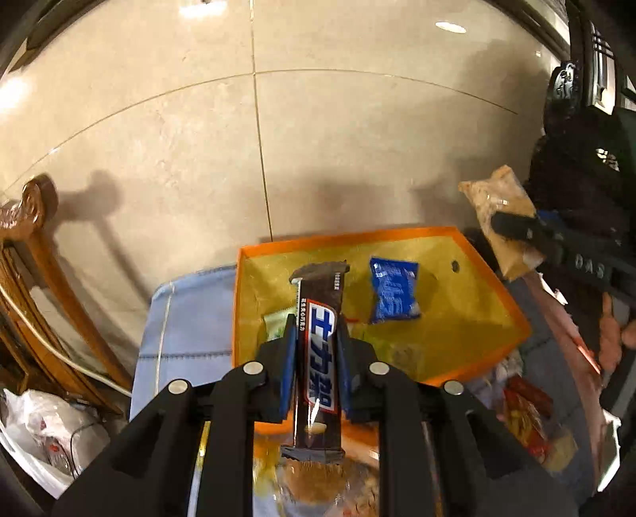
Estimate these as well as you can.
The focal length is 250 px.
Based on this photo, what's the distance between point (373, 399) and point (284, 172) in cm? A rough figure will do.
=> Approx. 33 centimeters.
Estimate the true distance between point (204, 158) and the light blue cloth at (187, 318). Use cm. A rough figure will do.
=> Approx. 26 centimeters.
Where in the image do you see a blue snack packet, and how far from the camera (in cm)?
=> (393, 290), 36 centimeters
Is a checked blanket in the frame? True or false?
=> False.
